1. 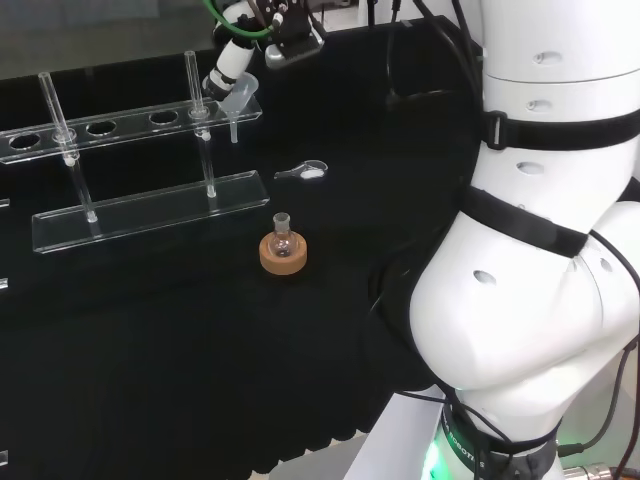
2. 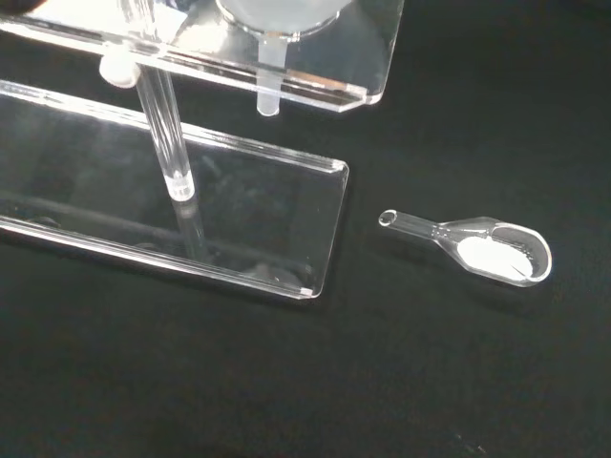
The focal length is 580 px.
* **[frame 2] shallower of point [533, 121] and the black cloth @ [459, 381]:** The black cloth @ [459, 381]
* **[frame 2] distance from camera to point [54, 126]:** 0.37 m
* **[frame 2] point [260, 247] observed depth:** 0.35 m
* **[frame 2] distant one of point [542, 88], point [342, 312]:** Point [542, 88]
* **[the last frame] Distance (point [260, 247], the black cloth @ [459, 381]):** 0.14 m
